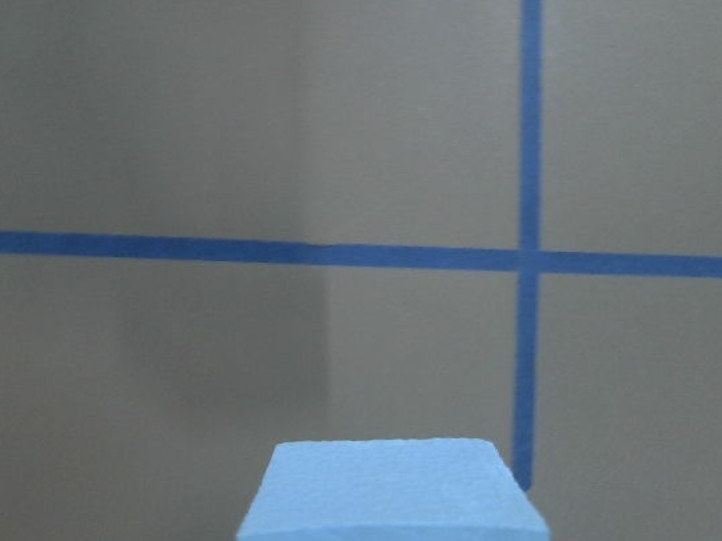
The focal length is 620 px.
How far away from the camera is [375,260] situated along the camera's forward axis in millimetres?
267

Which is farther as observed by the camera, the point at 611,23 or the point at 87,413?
the point at 611,23

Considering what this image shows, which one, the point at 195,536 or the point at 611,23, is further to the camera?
the point at 611,23

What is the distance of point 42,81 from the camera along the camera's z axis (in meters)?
0.259

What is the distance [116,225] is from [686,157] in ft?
0.823

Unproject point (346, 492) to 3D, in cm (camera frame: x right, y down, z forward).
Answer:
(-0.3, 4.8, 13.6)

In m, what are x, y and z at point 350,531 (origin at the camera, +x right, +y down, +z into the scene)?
(-0.002, 0.051, 0.121)

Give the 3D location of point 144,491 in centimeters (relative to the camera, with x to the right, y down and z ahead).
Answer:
(-9.0, 9.2, 25.6)

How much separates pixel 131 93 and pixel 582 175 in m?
0.199

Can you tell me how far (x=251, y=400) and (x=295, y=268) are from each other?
0.192ft

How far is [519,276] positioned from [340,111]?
10.6 cm

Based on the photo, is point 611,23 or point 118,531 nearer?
point 118,531

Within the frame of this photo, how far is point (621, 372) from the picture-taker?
0.894ft

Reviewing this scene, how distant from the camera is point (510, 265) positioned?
27.1 cm

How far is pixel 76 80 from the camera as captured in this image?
0.855 ft

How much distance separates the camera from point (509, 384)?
0.269 m

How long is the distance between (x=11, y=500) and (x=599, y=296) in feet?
0.861

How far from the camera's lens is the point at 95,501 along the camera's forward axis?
25.4cm

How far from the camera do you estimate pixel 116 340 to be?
25.8 cm

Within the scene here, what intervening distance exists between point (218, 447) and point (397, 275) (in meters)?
0.104

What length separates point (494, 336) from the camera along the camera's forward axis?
0.883 ft
